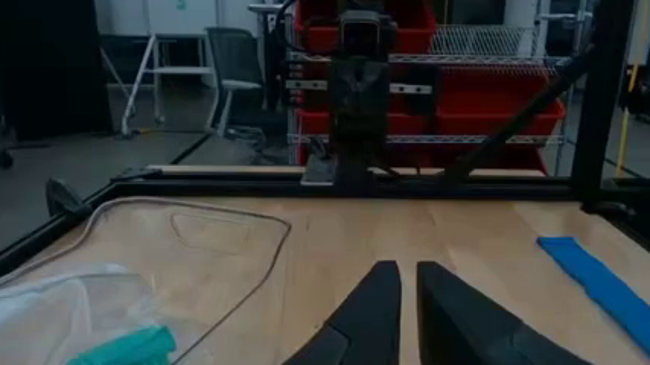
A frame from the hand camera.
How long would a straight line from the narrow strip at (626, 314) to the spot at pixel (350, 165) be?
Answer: 43.4 centimetres.
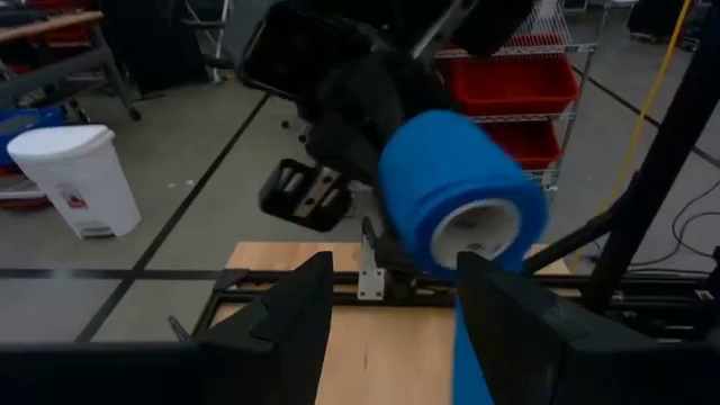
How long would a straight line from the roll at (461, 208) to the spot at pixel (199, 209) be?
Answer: 241.6 centimetres.
